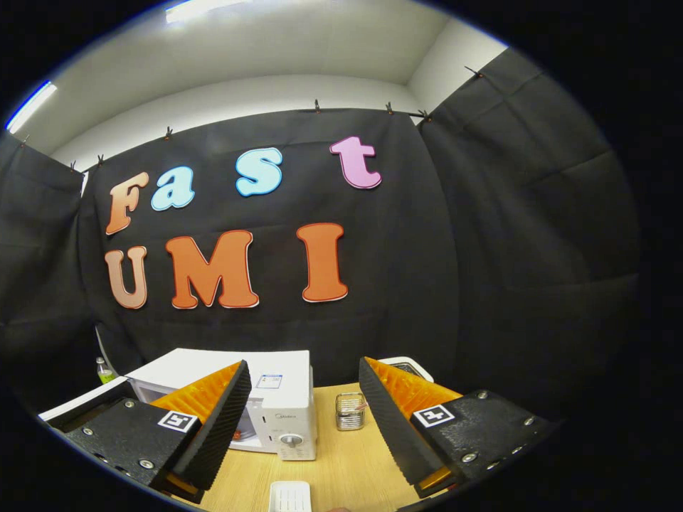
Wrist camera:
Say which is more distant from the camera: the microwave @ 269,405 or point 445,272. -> Point 445,272 is the farther one.
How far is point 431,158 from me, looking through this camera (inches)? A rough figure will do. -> Approximately 37 inches.
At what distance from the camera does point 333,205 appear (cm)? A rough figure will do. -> 80 centimeters, roughly.
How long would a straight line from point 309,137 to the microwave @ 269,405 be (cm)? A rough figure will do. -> About 100 centimeters.
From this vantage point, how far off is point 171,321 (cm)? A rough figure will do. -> It's roughly 65 centimeters from the lens.
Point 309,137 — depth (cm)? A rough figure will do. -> About 83 centimeters from the camera.
